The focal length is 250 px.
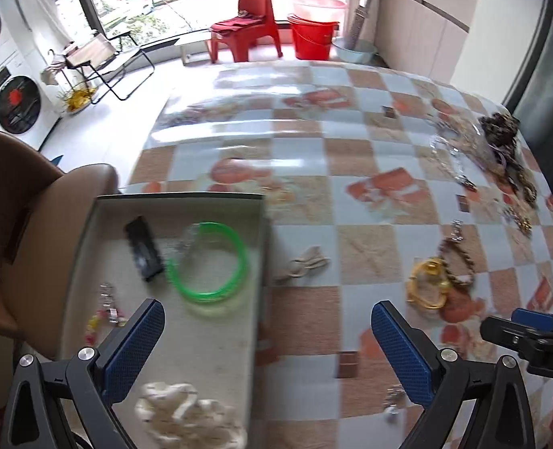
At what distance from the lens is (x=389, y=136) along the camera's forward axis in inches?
12.16

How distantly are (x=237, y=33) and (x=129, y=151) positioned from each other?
93.9 cm

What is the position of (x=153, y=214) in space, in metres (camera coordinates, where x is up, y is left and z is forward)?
(0.011, 0.138, 0.255)

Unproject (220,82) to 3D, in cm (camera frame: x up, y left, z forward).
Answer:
(24.9, 9.5, 37.5)

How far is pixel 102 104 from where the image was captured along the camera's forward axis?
4.648 ft

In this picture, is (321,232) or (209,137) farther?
(209,137)

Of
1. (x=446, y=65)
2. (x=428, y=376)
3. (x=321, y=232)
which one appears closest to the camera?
(x=428, y=376)

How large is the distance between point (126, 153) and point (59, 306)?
104.3cm

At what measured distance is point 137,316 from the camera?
0.266ft

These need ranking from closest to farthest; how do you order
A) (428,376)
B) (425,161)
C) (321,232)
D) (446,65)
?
(428,376), (321,232), (425,161), (446,65)

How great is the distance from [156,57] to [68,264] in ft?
6.642

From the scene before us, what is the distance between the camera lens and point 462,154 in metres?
0.296

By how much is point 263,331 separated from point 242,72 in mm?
413

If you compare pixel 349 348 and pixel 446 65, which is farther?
pixel 446 65

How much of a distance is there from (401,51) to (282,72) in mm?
1254

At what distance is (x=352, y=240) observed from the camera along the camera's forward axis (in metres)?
0.242

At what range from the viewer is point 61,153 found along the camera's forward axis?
3.949 feet

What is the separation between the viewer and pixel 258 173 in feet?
0.933

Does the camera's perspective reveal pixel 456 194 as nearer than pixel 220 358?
No

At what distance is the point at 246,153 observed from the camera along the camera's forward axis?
300mm

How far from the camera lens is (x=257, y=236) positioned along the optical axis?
244 mm

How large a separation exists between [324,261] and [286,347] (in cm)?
8.8

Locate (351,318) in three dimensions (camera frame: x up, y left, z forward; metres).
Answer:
(-0.085, -0.069, 0.207)
